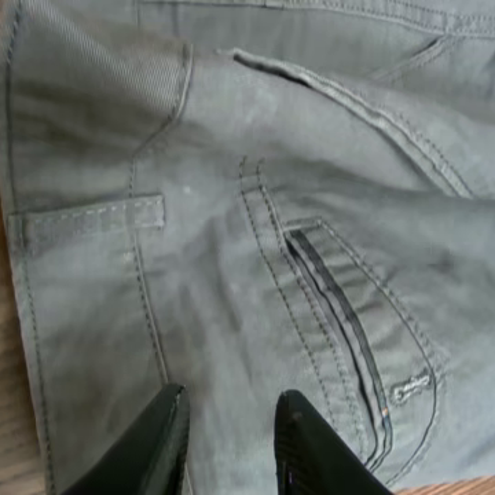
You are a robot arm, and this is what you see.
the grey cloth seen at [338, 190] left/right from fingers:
Right 44 mm.
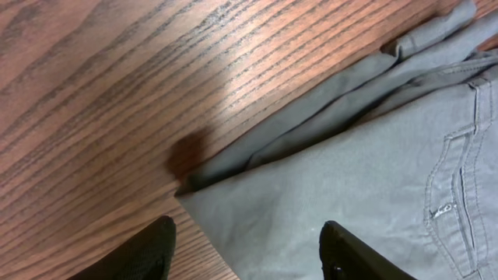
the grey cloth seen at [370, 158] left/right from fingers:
Right 91 mm.
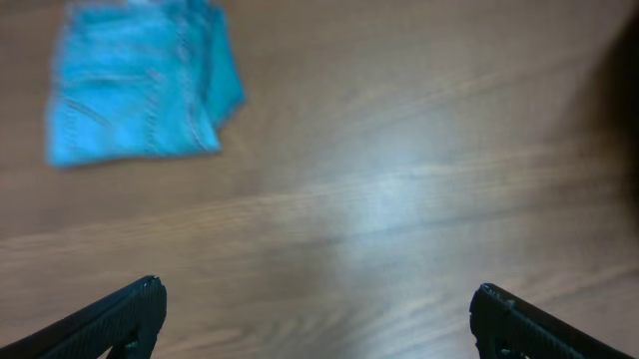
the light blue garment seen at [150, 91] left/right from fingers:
Left 226 mm.
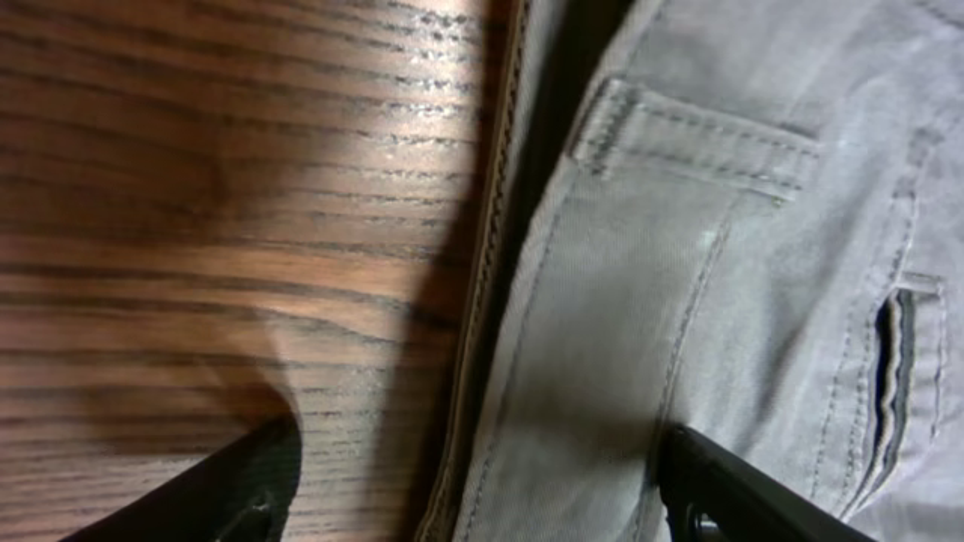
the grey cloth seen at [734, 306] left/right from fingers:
Right 50 mm.
